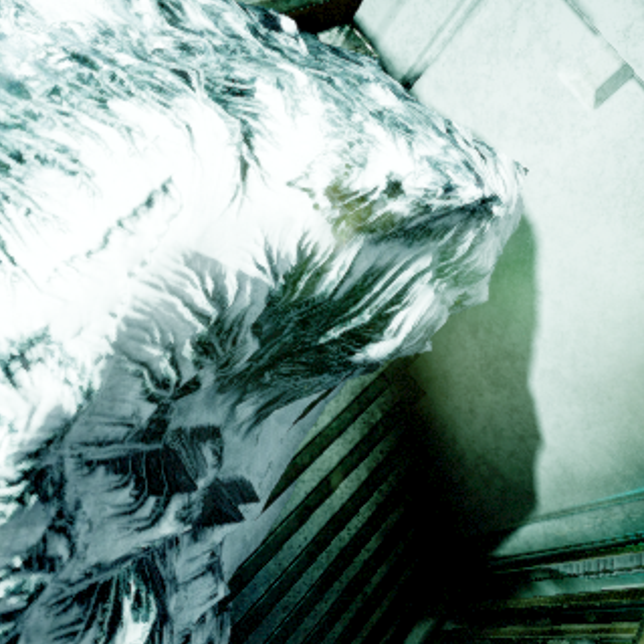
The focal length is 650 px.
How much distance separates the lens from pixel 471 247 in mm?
1191

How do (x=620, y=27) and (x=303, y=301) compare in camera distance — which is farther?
(x=620, y=27)

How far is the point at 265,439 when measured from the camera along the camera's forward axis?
2.07 metres

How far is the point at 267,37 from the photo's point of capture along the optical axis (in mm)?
1309

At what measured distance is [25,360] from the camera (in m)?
0.67

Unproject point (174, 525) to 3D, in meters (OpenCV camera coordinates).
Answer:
(-0.19, 0.27, 1.00)

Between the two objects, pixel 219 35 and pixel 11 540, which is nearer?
pixel 11 540

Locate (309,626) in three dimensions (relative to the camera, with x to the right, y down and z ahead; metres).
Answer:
(-0.02, 1.18, 2.83)

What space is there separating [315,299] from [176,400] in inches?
10.5

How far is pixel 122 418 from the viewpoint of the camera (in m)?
0.85

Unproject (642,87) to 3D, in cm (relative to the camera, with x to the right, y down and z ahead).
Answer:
(82, -60, 148)

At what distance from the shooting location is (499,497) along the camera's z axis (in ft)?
9.59

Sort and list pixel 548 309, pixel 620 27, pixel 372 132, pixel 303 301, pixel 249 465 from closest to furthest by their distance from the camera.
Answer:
pixel 372 132 → pixel 303 301 → pixel 620 27 → pixel 249 465 → pixel 548 309

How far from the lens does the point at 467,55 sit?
179 cm

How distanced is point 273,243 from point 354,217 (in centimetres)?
14

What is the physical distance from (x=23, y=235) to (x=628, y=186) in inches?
59.9

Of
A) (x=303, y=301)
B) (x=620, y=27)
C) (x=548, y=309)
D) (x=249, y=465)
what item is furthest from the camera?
(x=548, y=309)

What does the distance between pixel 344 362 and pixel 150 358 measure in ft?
1.71

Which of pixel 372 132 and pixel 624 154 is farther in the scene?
pixel 624 154

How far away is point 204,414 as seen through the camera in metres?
1.31

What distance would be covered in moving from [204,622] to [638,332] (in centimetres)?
151

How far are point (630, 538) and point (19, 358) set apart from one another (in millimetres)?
2449

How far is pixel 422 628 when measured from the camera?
3.52m
